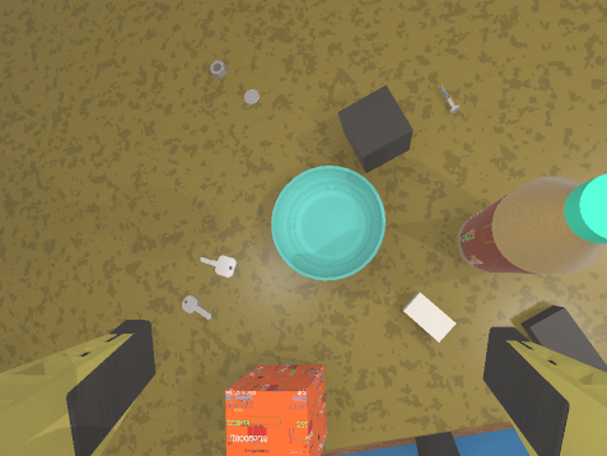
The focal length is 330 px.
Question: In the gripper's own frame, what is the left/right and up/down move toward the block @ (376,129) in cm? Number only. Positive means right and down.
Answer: [+4.8, -8.8]

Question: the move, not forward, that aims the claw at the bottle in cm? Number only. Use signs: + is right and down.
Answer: [+11.8, -2.8]

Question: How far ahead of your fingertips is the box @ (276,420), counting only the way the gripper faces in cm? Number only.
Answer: 13.0

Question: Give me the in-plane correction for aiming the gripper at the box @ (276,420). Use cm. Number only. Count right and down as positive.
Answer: [-3.7, +14.2]

